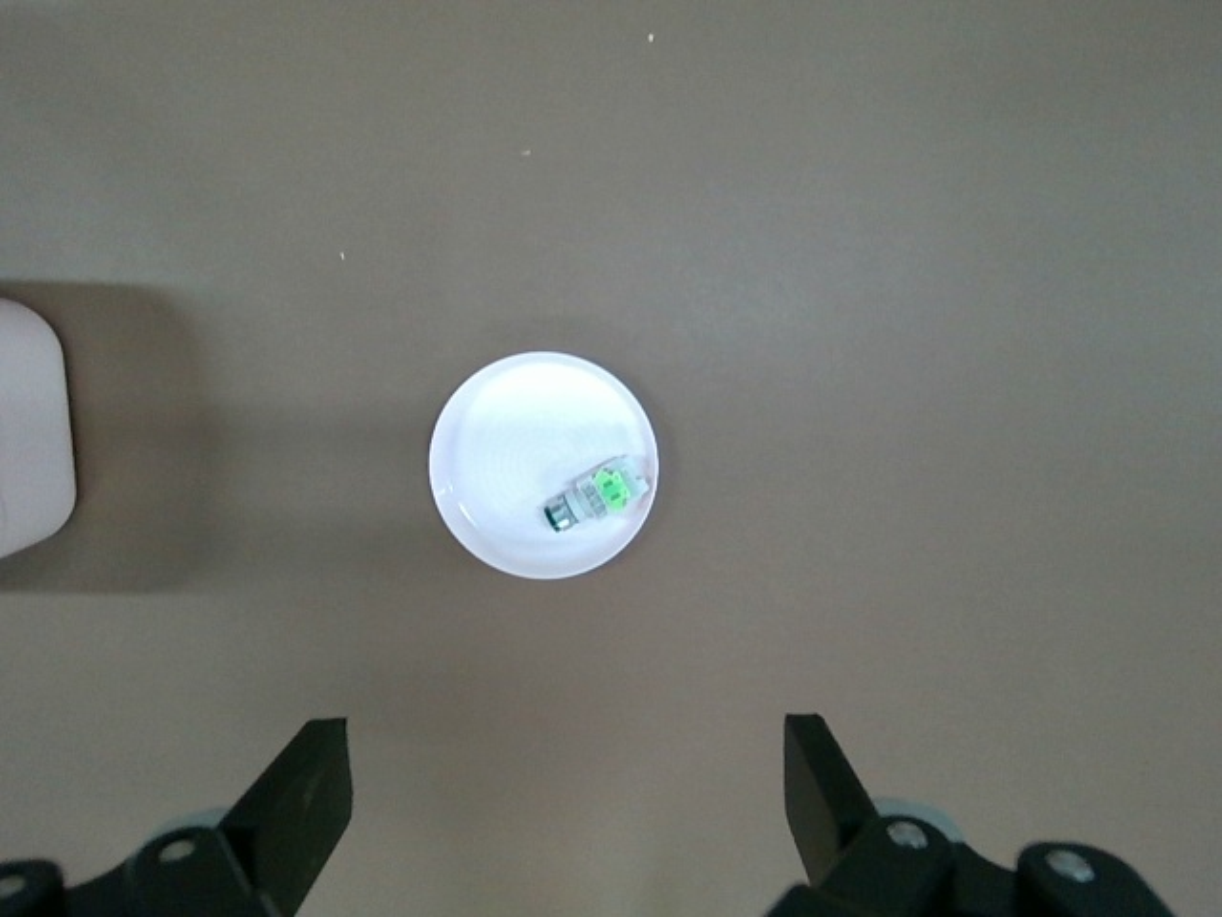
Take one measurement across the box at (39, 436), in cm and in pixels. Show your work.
Physical span ≈ 17.9 cm
Endpoints: (39, 314), (39, 543)
Apparent span = 543 − 314 = 229 px
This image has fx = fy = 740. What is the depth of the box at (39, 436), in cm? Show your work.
Depth = focal length × physical span ÷ apparent span = 740 × 17.9 ÷ 229 = 57.8 cm
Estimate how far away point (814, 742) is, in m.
0.13
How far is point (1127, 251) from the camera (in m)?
0.59
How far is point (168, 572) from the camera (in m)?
0.62
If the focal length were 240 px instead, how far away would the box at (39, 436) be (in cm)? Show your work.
Depth = focal length × physical span ÷ apparent span = 240 × 17.9 ÷ 229 = 18.8 cm
